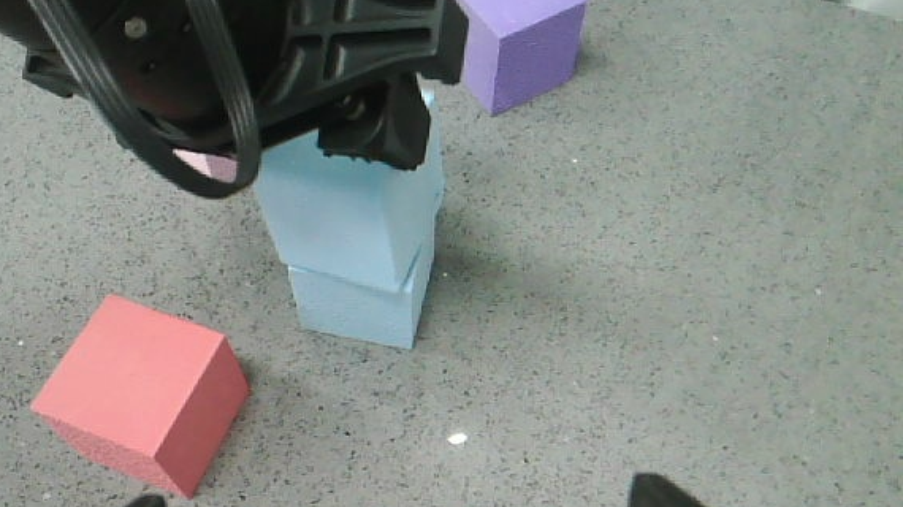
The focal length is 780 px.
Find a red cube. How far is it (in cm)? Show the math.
Pixel: (148, 392)
Edge pixels: (70, 350), (225, 434)
Apparent span = √((225 - 70)² + (434 - 350)²) = 176 px
Real span ≈ 8.0 cm
Distance from the camera = focal length · real span / apparent span = 780 · 8.0 / 176 = 35.5 cm
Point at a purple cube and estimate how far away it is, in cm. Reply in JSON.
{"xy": [525, 11], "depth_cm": 44.0}
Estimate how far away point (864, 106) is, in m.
0.48
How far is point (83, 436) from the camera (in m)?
0.34
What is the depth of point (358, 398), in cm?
39.3
